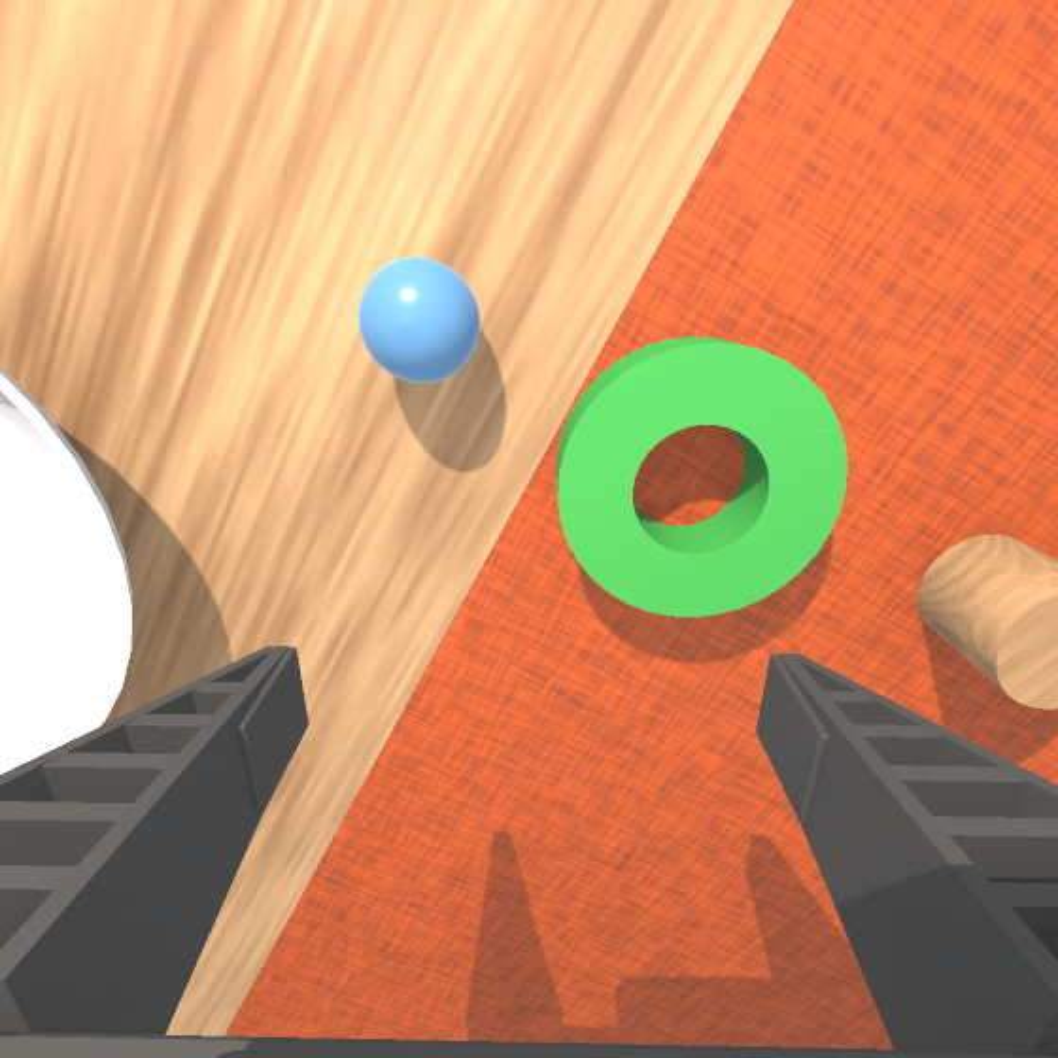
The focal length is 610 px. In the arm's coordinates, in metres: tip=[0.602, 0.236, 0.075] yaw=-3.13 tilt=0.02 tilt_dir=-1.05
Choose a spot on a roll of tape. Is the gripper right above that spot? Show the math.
Roll of tape: at (762, 507)
Going straight down, the gripper lands at: (537, 509)
Offset right in the image: about 0.054 m
Offset up in the image: about 0.008 m
Image right, in the arm's axes = (cos(yaw), sin(yaw)) = (cos(-3.13), sin(-3.13)) = (-1.000, -0.012)
Image up, in the arm's axes = (-sin(yaw), cos(yaw)) = (0.012, -1.000)
Move = offset right * image right + offset up * image up = 0.054 * (-1.000, -0.012) + 0.008 * (0.012, -1.000) = (-0.054, -0.009) m
Target = tip + move = (0.602, 0.236) + (-0.054, -0.009) = (0.548, 0.227) m
Length of the move = sqrt((-0.054)^2 + (-0.009)^2) = 0.055 m
Lined up (within 0.02 m)? 0.055 >= 0.02, so no
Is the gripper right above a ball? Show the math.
Ball: at (418, 320)
Going straight down, the gripper lands at: (537, 509)
Offset right in the image: about -0.025 m
Offset up in the image: about 0.050 m
Image right, in the arm's axes = (cos(yaw), sin(yaw)) = (cos(-3.13), sin(-3.13)) = (-1.000, -0.012)
Image up, in the arm's axes = (-sin(yaw), cos(yaw)) = (0.012, -1.000)
Move = offset right * image right + offset up * image up = -0.025 * (-1.000, -0.012) + 0.050 * (0.012, -1.000) = (0.026, -0.050) m
Target = tip + move = (0.602, 0.236) + (0.026, -0.050) = (0.628, 0.186) m
Length of the move = sqrt(0.026^2 + (-0.050)^2) = 0.056 m
Lined up (within 0.02 m)? 0.056 >= 0.02, so no
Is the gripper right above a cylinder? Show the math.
Cylinder: at (998, 613)
Going straight down, the gripper lands at: (537, 509)
Offset right in the image: about 0.110 m
Offset up in the image: about -0.014 m
Image right, in the arm's axes = (cos(yaw), sin(yaw)) = (cos(-3.13), sin(-3.13)) = (-1.000, -0.012)
Image up, in the arm's axes = (-sin(yaw), cos(yaw)) = (0.012, -1.000)
Move = offset right * image right + offset up * image up = 0.110 * (-1.000, -0.012) + (-0.014) * (0.012, -1.000) = (-0.110, 0.013) m
Target = tip + move = (0.602, 0.236) + (-0.110, 0.013) = (0.492, 0.249) m
Length of the move = sqrt((-0.110)^2 + 0.013^2) = 0.111 m
Lined up (within 0.02 m)? 0.111 >= 0.02, so no
